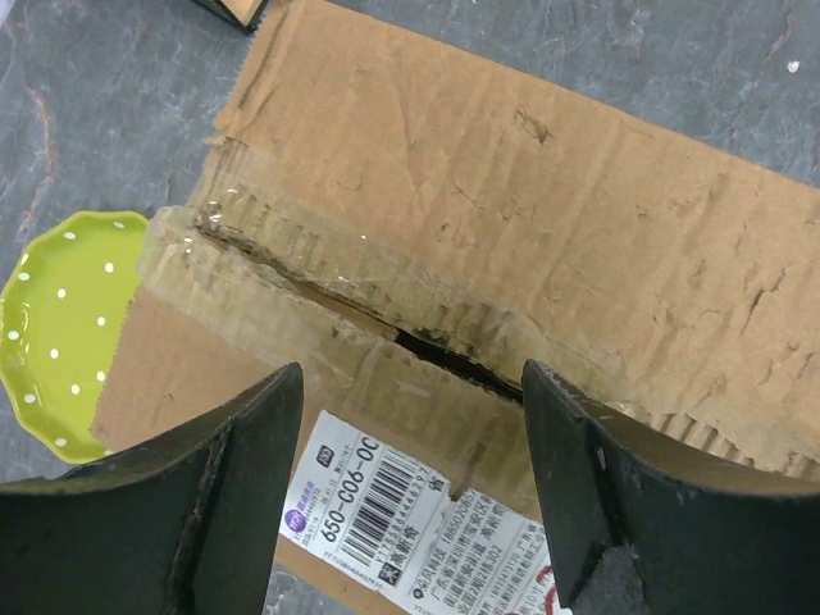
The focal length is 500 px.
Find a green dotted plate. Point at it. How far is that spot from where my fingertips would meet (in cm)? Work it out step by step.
Where the fingertips would meet: pixel (411, 373), depth ≈ 14.9 cm
Green dotted plate: pixel (69, 288), depth ≈ 40.2 cm
Forward = object depth − fingertip depth = 40.2 − 14.9 = 25.3 cm
Right of the fingertips ≈ -27.9 cm
Down from the fingertips ≈ -3.6 cm
Total distance = √(forward² + right² + down²) = √(25.3² + (-27.9)² + (-3.6)²) = 37.8 cm
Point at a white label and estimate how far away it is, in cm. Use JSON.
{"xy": [368, 509], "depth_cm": 16.5}
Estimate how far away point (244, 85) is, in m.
0.177
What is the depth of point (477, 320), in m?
0.162
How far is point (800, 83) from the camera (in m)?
0.312
